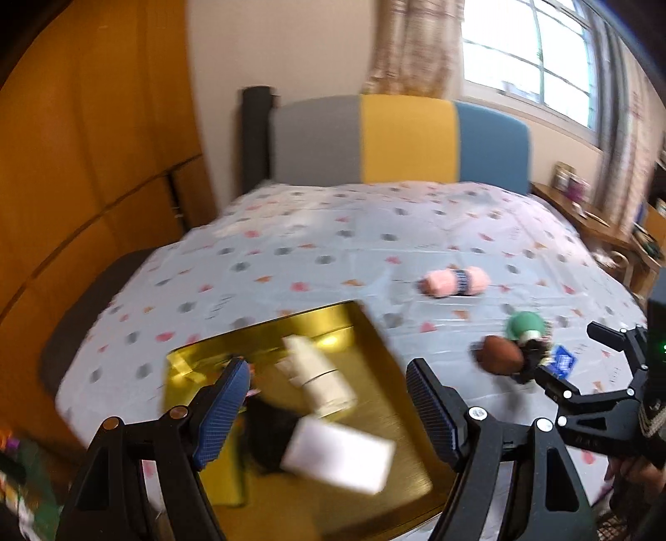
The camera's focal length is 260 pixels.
Camera distance of the white block seen at 337,454? (in mm)
206
Is the pink yarn roll seen at 454,282 nearer the camera than the gold tray seen at 385,400, or is it the reverse?
gold tray
Straight-line distance, the cream rolled cloth seen at 319,377 to the pink yarn roll seen at 454,282? (in mm)
271
Which sits closer to the camera, the cream rolled cloth seen at 319,377 or pixel 272,366, in this frame?
cream rolled cloth seen at 319,377
Now find how far the gold tray seen at 385,400 is from pixel 324,84. (in mm)
1280
Compute the depth of the green ball seen at 525,327 in camera coordinates. (in mm)
305
